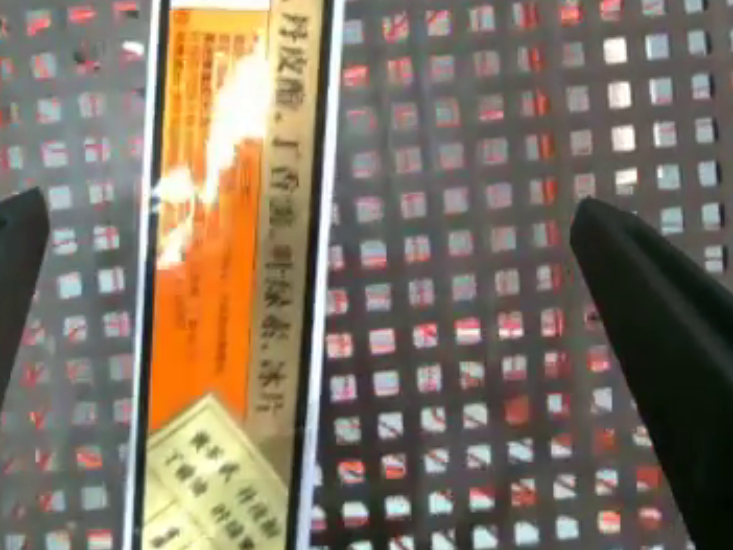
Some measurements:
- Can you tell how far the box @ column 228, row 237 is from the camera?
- About 12.1 centimetres.
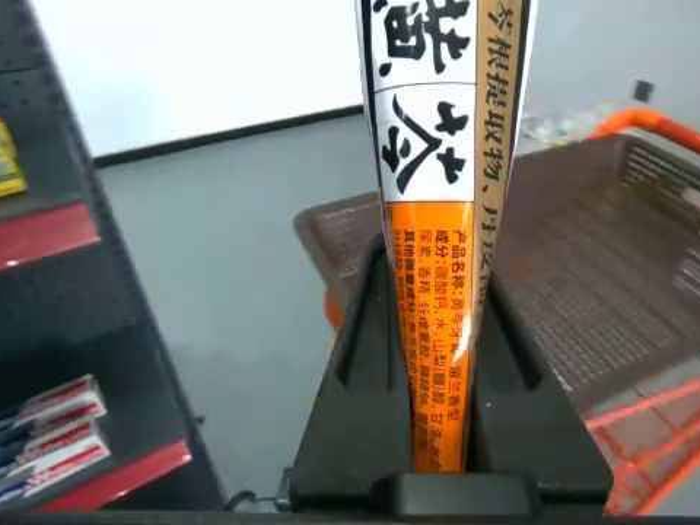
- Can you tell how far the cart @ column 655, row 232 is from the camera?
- About 60.2 centimetres.
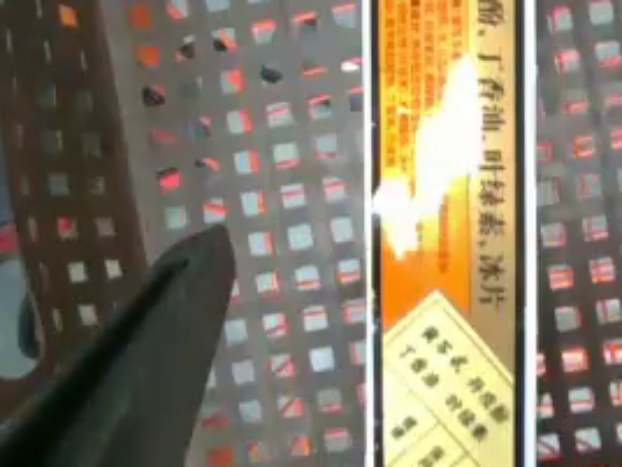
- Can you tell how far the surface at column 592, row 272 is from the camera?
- About 18.9 centimetres.
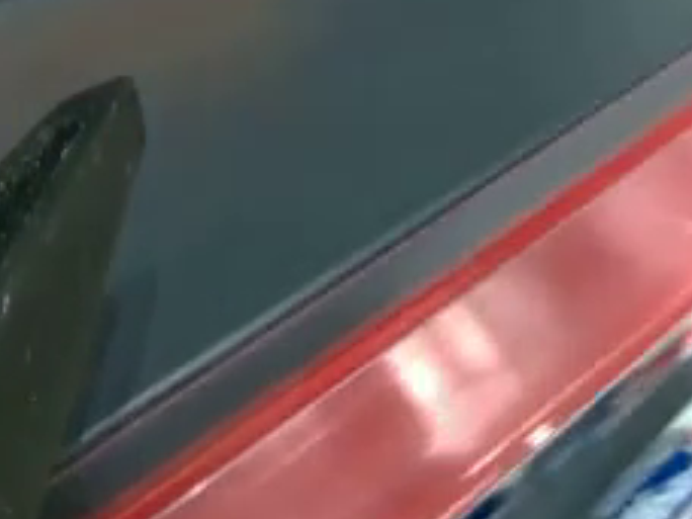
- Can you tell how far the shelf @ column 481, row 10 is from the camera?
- About 22.8 centimetres.
